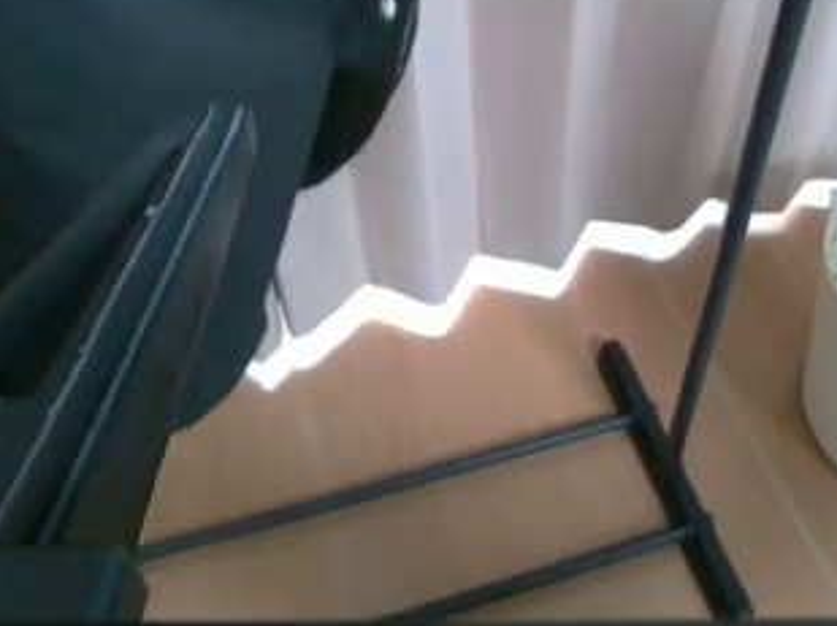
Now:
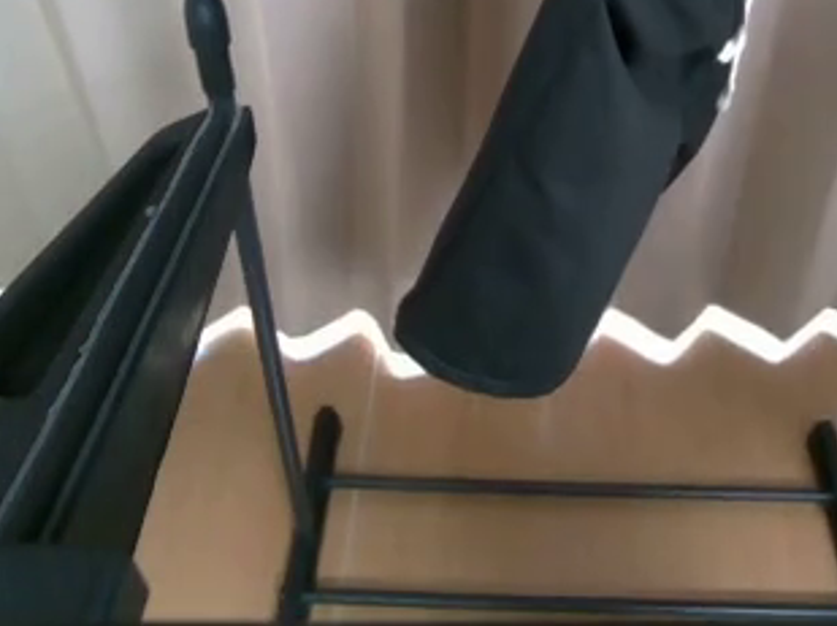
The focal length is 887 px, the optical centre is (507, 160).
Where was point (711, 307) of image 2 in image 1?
[475, 259]
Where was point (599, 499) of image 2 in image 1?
[389, 496]
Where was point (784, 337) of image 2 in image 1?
[557, 266]
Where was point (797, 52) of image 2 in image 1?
out of view
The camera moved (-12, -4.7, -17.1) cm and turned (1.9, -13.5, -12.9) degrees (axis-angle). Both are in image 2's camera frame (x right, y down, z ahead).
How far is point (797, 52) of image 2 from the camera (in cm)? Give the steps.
Match in image 1: out of view, so can't triangulate
Estimated depth: about 117.8 cm
